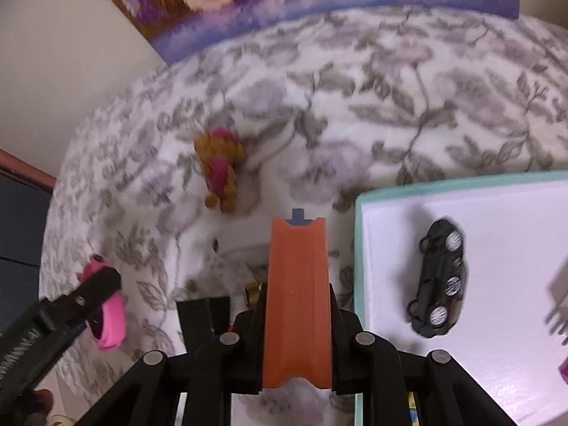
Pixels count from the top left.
A gripper closing on the orange block at 299,323 needs an opening of about 23mm.
Out of the flowered bedspread at 342,104 and the orange block at 299,323, closest to the camera is the orange block.
